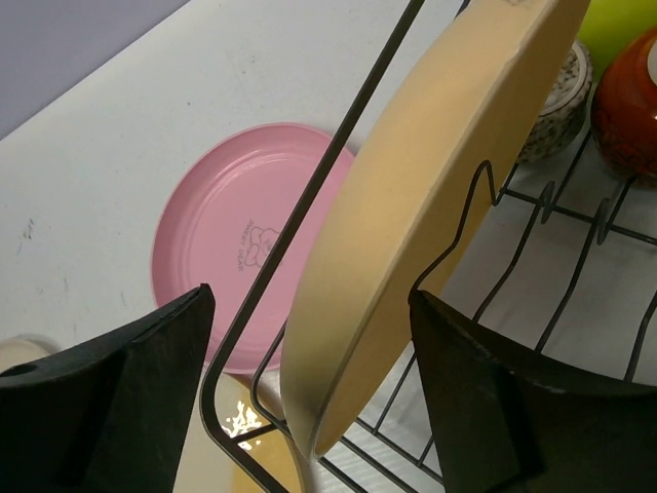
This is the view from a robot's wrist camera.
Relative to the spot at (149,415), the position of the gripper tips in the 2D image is higher.
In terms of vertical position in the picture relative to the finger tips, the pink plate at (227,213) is further up.
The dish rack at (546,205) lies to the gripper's right.
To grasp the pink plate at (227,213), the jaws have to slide left.
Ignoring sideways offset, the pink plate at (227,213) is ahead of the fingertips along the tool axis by 17.3 centimetres.
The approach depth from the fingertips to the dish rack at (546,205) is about 10.0 centimetres.
